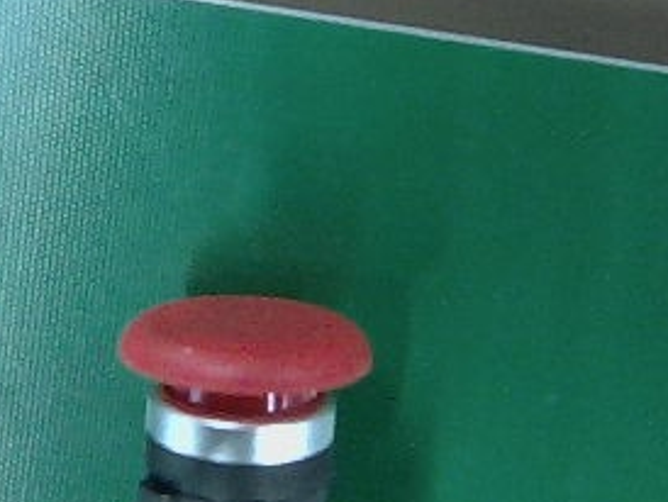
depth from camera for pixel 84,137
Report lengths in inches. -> Approximately 7.6 in.
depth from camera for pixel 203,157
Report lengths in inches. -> Approximately 7.6 in.
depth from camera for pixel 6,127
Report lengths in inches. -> Approximately 7.5 in.
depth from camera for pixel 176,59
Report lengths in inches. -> Approximately 7.5 in.
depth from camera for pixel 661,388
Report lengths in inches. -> Approximately 7.9 in.
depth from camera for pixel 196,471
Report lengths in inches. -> Approximately 7.1 in.
